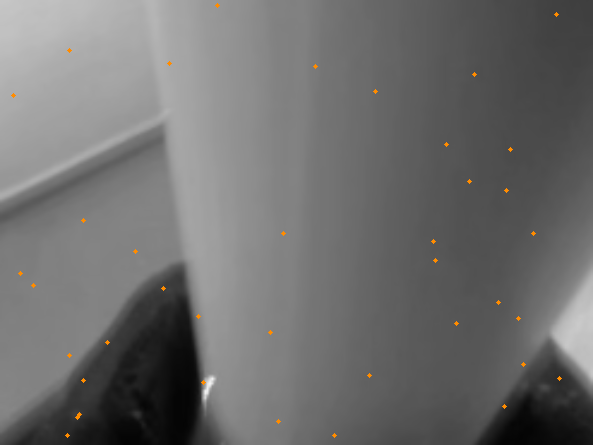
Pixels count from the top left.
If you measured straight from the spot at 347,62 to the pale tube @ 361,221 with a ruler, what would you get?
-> 16 millimetres
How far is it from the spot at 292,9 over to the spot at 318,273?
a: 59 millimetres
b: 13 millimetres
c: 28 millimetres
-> c: 28 millimetres
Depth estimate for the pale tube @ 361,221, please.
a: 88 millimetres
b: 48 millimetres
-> b: 48 millimetres
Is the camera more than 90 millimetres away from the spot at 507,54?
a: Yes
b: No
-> b: No
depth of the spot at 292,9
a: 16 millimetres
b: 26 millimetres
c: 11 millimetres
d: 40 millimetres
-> d: 40 millimetres
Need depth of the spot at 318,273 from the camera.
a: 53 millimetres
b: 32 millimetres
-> a: 53 millimetres
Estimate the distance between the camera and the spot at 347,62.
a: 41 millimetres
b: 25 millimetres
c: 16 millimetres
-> a: 41 millimetres
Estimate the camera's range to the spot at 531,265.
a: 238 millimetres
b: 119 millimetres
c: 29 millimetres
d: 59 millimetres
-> d: 59 millimetres
